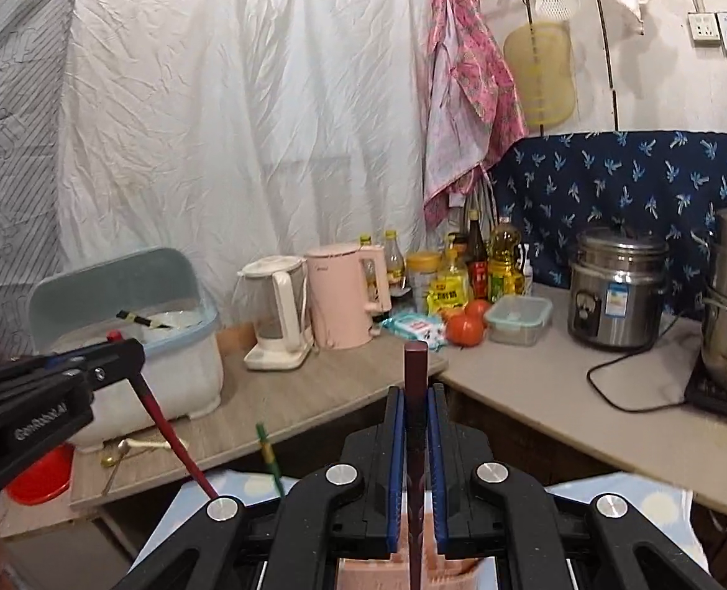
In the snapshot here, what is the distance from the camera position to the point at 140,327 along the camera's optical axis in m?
0.727

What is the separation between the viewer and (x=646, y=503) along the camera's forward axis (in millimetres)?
353

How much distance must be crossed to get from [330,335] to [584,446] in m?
0.606

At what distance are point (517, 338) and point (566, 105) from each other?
0.812 m

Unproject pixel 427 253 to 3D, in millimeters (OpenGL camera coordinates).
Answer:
(180, 118, -1086)

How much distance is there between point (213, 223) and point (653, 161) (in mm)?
1135

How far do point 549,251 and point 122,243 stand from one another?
1277 millimetres

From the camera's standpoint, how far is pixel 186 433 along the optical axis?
632 mm

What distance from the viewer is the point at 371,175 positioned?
1.089 metres

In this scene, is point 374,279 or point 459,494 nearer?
point 459,494

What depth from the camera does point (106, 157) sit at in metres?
0.687

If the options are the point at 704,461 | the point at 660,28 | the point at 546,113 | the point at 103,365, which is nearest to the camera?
the point at 103,365

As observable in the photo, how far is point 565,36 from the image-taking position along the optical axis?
0.941 meters

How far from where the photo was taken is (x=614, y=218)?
92.9 cm

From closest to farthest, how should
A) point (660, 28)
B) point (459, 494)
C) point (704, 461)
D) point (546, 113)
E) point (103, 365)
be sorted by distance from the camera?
point (459, 494) → point (103, 365) → point (704, 461) → point (660, 28) → point (546, 113)

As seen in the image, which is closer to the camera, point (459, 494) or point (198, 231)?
point (459, 494)

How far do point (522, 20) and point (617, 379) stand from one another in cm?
124.5

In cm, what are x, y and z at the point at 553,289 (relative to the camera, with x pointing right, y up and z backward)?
(64.4, 2.3, -120.5)

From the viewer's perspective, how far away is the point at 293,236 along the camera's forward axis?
3.323 ft

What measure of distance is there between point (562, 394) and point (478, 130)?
2.875 ft

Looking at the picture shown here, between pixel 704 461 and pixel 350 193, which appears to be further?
pixel 350 193

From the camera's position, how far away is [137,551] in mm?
555

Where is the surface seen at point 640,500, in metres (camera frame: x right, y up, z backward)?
(0.362, -0.280, -0.362)
